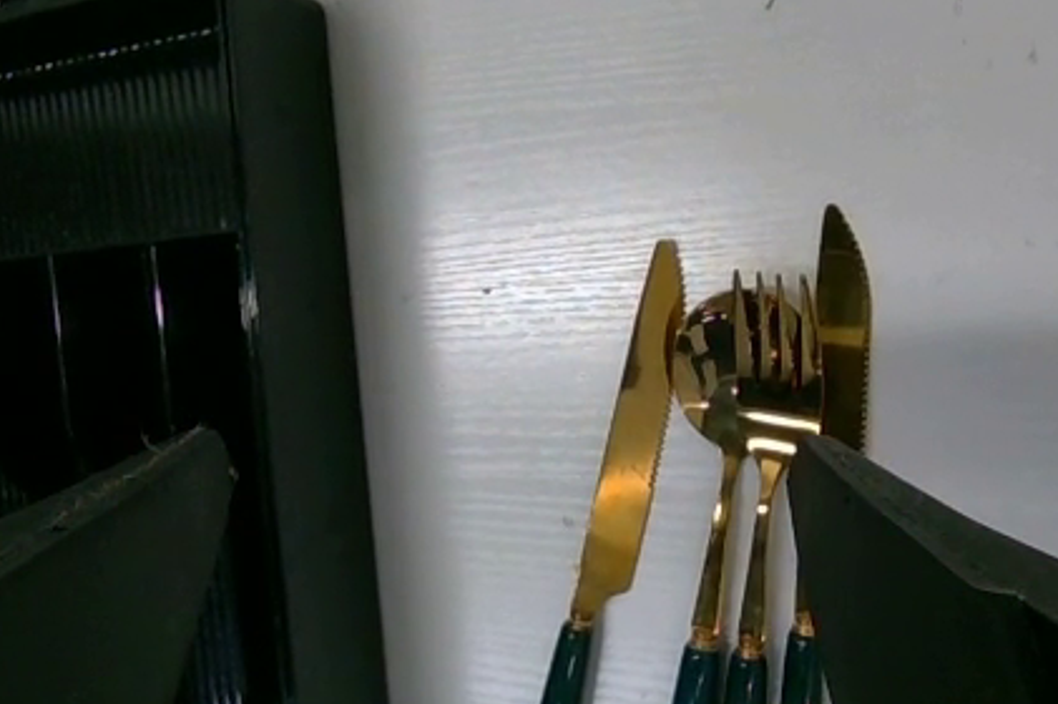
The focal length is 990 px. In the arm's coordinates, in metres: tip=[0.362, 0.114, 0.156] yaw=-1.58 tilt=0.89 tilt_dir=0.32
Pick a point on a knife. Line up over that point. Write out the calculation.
Knife: at (616, 516)
Where the gripper would land: (699, 378)
Gap right in the picture: about -0.028 m
Gap up in the picture: about -0.044 m
Picture right, in the arm's axes = (cos(yaw), sin(yaw)) = (cos(-1.58), sin(-1.58)) = (-0.009, -1.000)
Picture up, in the arm's axes = (-sin(yaw), cos(yaw)) = (1.000, -0.009)
Move = gap right * picture right + gap up * picture up = -0.028 * (-0.009, -1.000) + (-0.044) * (1.000, -0.009) = (-0.044, 0.028) m
New position = tip + move = (0.362, 0.114) + (-0.044, 0.028) = (0.318, 0.142) m
Distance to move = sqrt((-0.044)^2 + 0.028^2) = 0.052 m
Lined up to begin with (within 0.02 m)? 0.052 >= 0.02, so no
